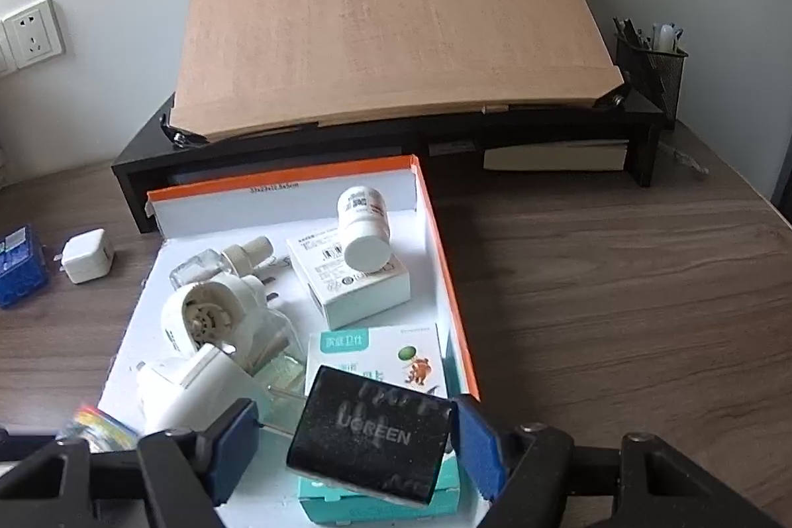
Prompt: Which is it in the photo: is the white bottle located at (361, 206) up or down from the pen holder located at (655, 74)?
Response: down

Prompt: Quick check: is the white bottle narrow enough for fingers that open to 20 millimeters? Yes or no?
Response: No

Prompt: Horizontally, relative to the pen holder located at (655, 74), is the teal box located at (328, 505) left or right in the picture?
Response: left

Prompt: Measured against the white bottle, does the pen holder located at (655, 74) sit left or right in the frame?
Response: right

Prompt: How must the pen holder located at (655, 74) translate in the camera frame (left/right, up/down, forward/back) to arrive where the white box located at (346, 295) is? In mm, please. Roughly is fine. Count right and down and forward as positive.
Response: -348, +248, -150

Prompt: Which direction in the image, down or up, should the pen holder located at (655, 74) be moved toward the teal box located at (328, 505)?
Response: down

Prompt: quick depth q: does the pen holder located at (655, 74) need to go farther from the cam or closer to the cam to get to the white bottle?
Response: closer

